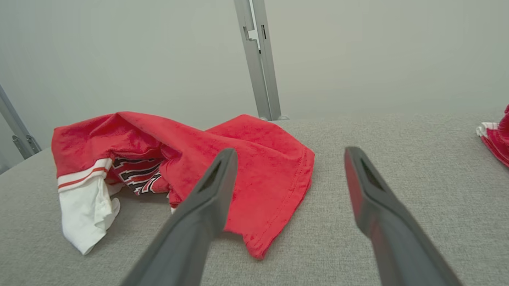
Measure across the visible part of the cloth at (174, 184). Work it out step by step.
Real size ~ 27.8 cm
Edge pixels: (57, 181), (308, 188)
Size in pixels = sqrt((308 - 57)**2 + (188 - 181)**2) = 251 px
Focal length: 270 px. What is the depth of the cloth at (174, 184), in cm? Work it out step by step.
Depth = focal length * real size / size in pixels = 270 * 27.8 / 251 = 29.9 cm
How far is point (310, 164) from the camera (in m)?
0.307
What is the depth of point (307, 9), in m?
0.673
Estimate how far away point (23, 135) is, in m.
1.035
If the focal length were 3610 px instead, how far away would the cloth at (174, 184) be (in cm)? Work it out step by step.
Depth = focal length * real size / size in pixels = 3610 * 27.8 / 251 = 399.8 cm
